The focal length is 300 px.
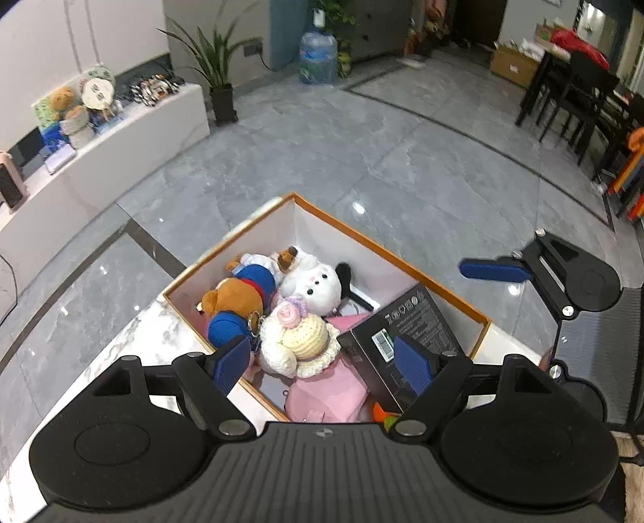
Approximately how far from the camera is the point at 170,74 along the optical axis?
1165 millimetres

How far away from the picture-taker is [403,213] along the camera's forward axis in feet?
3.675

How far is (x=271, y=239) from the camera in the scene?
40.2cm

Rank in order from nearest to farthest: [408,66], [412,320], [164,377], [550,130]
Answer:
[164,377]
[412,320]
[550,130]
[408,66]

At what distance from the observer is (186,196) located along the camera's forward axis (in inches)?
44.59

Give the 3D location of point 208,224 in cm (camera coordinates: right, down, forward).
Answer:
(-42.5, -16.8, 104.7)

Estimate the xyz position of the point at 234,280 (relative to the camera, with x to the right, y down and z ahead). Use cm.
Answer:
(-9.4, 1.0, 30.6)

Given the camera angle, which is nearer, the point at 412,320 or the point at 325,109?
the point at 412,320

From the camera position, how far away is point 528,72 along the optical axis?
2405mm

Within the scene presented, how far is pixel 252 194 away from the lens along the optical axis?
1142 millimetres

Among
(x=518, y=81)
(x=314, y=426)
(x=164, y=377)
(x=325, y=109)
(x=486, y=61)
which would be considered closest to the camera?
(x=314, y=426)

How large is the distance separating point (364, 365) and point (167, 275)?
0.858 metres

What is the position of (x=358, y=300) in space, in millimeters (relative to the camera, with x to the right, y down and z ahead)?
(48, 42, 420)

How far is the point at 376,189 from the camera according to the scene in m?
1.187

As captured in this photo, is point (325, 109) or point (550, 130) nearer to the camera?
point (325, 109)

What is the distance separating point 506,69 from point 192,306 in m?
4.178

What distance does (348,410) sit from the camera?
0.970 feet

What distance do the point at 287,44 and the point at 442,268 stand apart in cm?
189.5

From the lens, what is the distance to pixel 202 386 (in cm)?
7.7

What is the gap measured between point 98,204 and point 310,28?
75.05 inches

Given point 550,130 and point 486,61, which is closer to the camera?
point 550,130

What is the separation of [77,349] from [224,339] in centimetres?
88.2

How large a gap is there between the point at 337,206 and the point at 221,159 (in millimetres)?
616
